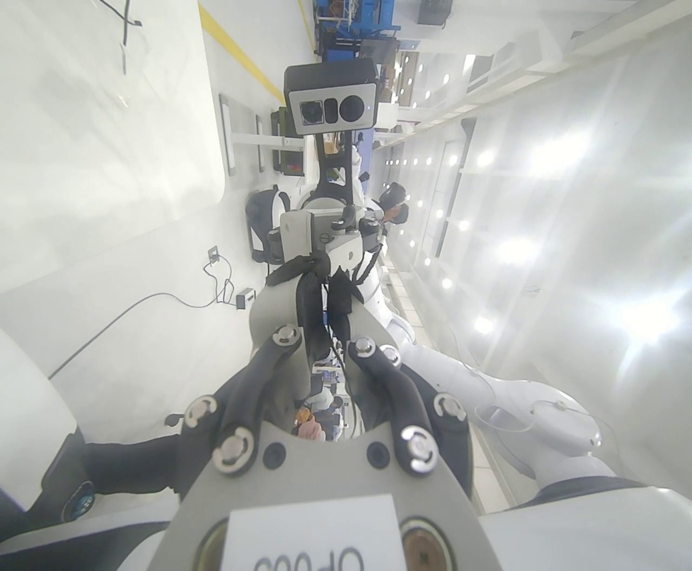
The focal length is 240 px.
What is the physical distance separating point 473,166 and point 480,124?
0.899 m

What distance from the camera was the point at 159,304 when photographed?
123.5 cm

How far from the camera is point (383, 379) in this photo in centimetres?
7.8

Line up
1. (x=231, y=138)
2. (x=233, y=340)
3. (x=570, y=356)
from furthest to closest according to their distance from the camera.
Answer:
1. (x=570, y=356)
2. (x=233, y=340)
3. (x=231, y=138)

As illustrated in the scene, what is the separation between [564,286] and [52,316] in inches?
215.97

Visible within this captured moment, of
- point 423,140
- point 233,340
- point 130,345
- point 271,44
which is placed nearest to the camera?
point 130,345

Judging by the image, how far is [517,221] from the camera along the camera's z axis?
455.6 cm

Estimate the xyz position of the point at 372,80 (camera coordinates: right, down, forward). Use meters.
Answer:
(0.027, -0.136, 0.162)

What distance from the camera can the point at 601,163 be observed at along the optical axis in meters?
3.506

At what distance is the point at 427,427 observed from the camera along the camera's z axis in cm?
6.5

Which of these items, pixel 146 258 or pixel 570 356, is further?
pixel 570 356

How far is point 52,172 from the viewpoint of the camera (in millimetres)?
186

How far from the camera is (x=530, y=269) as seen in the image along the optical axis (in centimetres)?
429.6

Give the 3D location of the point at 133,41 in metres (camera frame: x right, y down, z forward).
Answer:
(-0.203, -0.247, 0.246)

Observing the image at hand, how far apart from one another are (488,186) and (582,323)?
3133 mm

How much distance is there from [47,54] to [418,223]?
776.3 cm

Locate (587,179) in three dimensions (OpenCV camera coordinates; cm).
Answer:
(383.2, -155.9, 362.8)

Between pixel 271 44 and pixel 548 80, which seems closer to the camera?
pixel 271 44

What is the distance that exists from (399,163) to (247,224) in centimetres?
615.1

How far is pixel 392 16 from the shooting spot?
4439mm

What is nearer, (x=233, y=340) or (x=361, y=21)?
(x=233, y=340)

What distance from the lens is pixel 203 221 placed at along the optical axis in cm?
156.5

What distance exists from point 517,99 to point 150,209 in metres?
6.811
